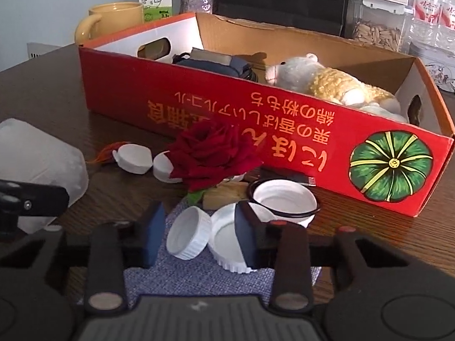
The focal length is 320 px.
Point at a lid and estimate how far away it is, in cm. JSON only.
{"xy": [188, 236], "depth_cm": 15.6}
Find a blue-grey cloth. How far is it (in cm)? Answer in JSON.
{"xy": [200, 276], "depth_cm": 15.6}
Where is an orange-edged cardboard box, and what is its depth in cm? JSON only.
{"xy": [361, 156], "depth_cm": 19.4}
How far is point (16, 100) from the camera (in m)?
0.351
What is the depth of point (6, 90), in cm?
37.9
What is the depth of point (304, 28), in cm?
55.3
